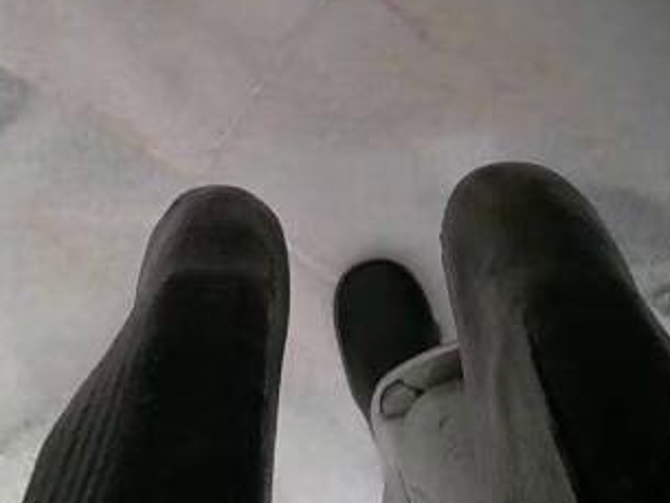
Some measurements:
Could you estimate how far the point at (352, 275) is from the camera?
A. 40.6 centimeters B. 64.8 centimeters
B
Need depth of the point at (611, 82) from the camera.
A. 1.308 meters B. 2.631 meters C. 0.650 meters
C
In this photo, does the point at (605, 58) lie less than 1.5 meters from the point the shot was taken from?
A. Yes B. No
A
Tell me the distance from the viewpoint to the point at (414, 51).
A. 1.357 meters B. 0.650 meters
B
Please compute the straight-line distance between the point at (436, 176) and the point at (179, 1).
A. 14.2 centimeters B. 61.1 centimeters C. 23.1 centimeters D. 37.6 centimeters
C
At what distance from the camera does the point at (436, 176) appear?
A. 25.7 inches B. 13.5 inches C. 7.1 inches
A
